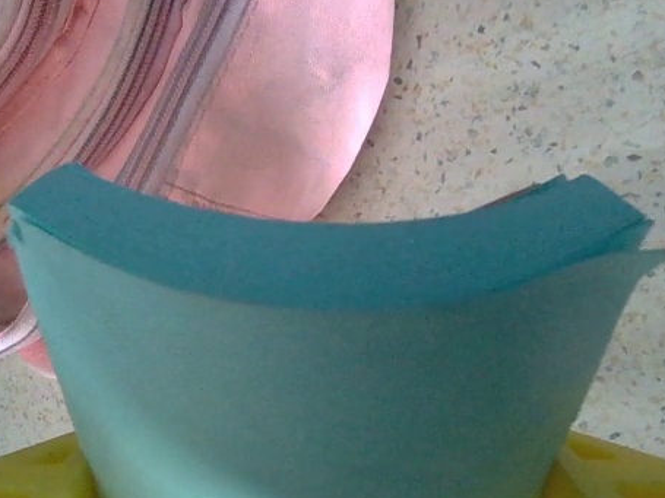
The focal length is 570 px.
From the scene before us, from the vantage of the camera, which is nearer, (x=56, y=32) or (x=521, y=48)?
(x=56, y=32)

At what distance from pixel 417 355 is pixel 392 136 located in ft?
0.548

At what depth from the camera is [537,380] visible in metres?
0.062

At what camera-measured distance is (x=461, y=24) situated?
19.9cm

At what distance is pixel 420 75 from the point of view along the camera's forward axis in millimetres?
207

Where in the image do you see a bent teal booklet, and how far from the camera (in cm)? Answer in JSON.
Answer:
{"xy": [323, 371], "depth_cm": 5.5}

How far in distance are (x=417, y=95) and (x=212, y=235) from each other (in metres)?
0.162

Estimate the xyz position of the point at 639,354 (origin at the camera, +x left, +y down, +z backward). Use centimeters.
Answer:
(-9.6, 3.3, -18.2)

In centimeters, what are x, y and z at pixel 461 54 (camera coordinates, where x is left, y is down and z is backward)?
(-4.5, -6.8, -19.9)

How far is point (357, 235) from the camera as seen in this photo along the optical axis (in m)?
0.061

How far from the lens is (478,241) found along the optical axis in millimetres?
60

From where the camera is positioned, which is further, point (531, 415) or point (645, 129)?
point (645, 129)

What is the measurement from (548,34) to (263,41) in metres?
0.092

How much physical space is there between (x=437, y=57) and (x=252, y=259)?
0.547 feet

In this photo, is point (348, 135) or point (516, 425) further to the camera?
point (348, 135)

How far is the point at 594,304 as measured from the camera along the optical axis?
61mm

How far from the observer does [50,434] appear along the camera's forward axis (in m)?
0.319

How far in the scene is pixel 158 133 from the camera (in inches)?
6.98
